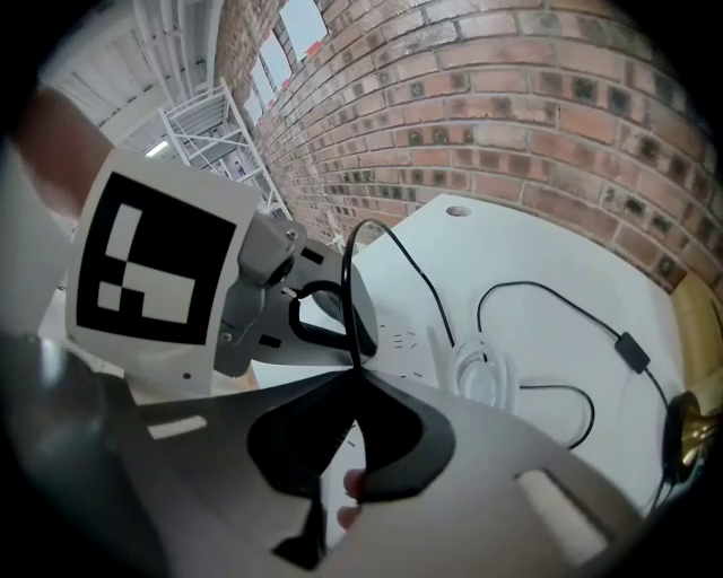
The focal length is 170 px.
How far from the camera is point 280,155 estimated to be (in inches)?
38.84

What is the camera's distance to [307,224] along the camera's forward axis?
1.496m

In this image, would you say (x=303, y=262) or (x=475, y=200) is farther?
(x=475, y=200)

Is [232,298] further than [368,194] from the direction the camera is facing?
No

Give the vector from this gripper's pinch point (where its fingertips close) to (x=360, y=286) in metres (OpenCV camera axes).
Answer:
(0.008, -0.054, 0.031)

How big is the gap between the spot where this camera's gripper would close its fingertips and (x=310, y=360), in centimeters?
3.1

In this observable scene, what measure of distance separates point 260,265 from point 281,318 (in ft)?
0.157

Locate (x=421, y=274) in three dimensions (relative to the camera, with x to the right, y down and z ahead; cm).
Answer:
(9.6, -1.8, 25.2)

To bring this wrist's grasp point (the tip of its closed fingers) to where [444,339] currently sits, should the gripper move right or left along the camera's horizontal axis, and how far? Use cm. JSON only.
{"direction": "right", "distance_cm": 10.4}

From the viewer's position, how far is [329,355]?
125 millimetres

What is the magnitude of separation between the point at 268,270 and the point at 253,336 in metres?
0.049

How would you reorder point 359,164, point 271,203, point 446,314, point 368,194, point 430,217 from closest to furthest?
point 446,314, point 430,217, point 359,164, point 368,194, point 271,203

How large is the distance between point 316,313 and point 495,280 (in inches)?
10.65

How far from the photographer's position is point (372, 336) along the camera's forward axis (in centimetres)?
14.6

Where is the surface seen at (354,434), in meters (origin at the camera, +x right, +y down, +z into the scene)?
(-0.005, 0.148, 0.140)

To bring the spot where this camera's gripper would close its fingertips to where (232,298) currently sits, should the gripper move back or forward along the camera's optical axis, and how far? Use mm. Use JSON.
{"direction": "back", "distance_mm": 35}

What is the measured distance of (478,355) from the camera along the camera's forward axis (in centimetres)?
12.6

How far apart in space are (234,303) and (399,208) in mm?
649

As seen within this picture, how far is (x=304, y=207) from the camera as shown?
1292 millimetres

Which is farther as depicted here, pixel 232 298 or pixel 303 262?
pixel 303 262

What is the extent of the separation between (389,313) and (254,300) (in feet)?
0.572

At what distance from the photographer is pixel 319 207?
3.607 ft

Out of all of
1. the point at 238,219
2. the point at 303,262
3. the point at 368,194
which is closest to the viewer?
the point at 238,219

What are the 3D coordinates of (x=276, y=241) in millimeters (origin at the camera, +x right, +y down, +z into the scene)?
(-35, -20, 67)

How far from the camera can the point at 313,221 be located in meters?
1.361

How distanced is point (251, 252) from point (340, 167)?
80.7 centimetres

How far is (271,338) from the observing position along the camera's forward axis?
0.324ft
